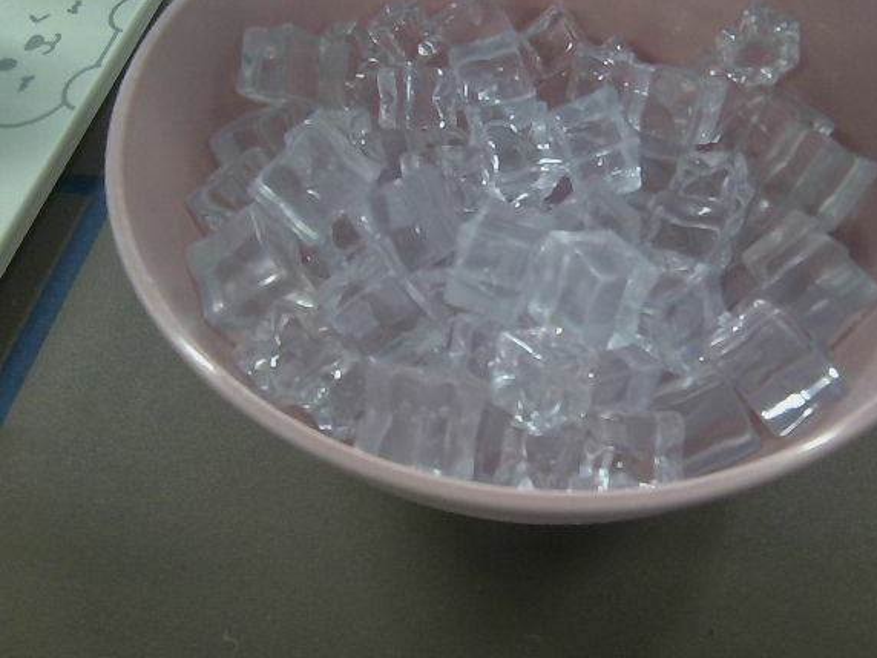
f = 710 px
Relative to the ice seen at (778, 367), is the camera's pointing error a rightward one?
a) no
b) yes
a
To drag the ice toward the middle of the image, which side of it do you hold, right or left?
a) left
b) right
a
